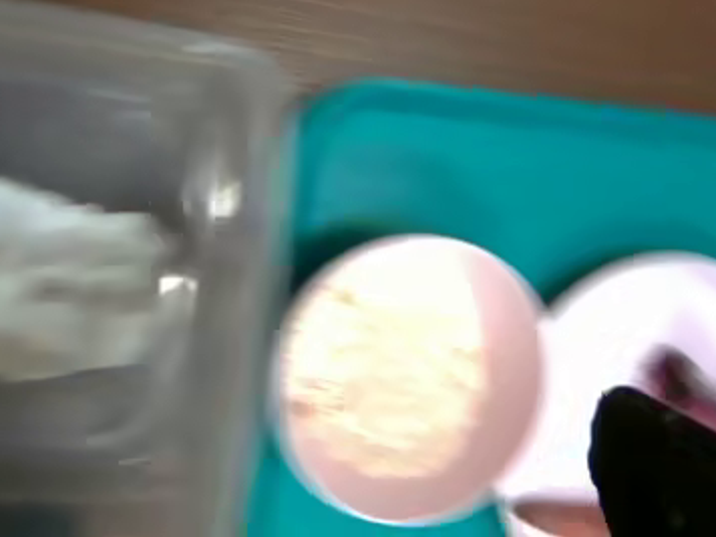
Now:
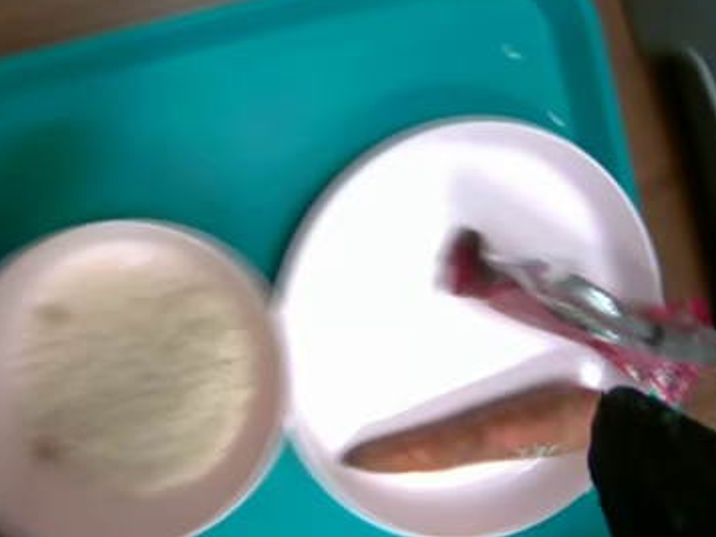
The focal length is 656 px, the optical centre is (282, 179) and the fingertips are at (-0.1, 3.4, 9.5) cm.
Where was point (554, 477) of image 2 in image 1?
out of view
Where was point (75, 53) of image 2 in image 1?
[438, 94]
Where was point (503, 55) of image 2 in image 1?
out of view
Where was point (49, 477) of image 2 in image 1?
[298, 428]
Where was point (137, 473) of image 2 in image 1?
[370, 453]
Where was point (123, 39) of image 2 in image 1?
[469, 96]
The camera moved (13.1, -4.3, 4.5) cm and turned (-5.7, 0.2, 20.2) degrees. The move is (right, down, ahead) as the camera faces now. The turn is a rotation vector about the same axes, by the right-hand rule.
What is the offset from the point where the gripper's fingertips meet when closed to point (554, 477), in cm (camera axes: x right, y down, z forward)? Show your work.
In image 1: out of view, so can't triangulate
Estimated depth ~ 30.5 cm
Right of the camera ~ 12.8 cm
Down from the camera ~ 14.0 cm
Offset = (right, down, depth) - fingertips = (12.8, 14.0, 30.5) - (-0.1, 3.4, 9.5) = (12.9, 10.6, 21.0) cm
Between the fingers? no
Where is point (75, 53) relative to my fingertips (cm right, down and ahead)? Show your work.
In image 1: (438, 94)
Lens distortion: small
With the camera's turn undone = (438, 94) rotated by (5.7, -0.2, -20.2) degrees = (388, -22)
Shift in x = 388 - 75 = 313 px
Pixels from centre = 388 - 282 = 106 px
Depth = (focal length * move right - pixels from centre * move ahead) / shift = (656 * 13.1 - 106 * 4.5) / 313 = (8593.6 - 477) / 313 = 8116.6 / 313 = 25.9 cm
Right of the camera = (x - centre x) * depth / focal length = (75 - 282) * 25.9 / 656 = -8.2 cm
Down from the camera = (y - centre y) * depth / focal length = (53 - 179) * 25.9 / 656 = -5.0 cm
Offset = (right, down, depth) - fingertips = (-8.2, -5.0, 25.9) - (-0.1, 3.4, 9.5) = (-8.1, -8.4, 16.4) cm
Between the fingers? no
